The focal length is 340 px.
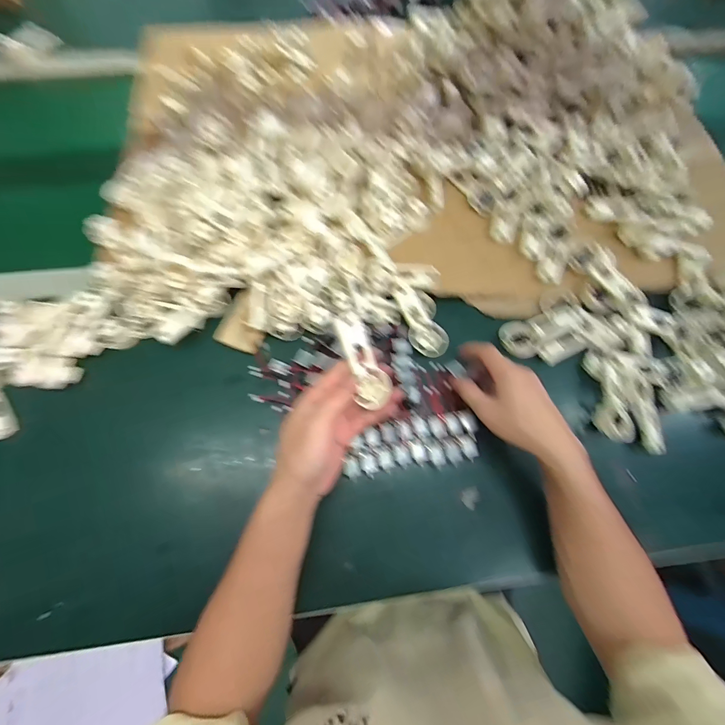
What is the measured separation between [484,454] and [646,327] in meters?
0.27

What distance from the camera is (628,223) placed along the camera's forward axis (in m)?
0.47

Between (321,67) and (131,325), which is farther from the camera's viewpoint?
(321,67)

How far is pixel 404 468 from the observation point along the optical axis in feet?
1.29

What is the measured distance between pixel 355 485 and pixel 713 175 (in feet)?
2.31

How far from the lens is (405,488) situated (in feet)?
1.29

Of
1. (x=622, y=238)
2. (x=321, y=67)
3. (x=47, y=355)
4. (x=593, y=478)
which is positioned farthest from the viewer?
(x=321, y=67)

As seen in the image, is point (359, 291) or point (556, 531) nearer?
point (556, 531)

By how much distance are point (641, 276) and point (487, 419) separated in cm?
34.2

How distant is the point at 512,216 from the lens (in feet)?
1.57

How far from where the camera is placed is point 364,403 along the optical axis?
1.094ft

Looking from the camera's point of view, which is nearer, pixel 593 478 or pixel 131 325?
pixel 593 478

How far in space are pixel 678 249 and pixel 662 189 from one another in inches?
4.54

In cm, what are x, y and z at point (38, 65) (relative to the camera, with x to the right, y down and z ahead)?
(-55.6, -51.0, 58.4)

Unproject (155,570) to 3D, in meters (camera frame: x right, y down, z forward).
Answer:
(-0.240, 0.241, 0.394)

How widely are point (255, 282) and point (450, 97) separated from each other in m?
0.40

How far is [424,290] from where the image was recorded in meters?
0.45

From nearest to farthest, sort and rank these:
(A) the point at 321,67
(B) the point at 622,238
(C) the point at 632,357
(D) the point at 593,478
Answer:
(D) the point at 593,478
(C) the point at 632,357
(B) the point at 622,238
(A) the point at 321,67

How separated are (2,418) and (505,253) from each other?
0.66 m

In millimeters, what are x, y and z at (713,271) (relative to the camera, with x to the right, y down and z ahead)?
(474, -122, 459)

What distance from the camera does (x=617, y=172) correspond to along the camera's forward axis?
0.50 m

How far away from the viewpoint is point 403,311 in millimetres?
431

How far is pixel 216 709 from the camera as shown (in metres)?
0.27
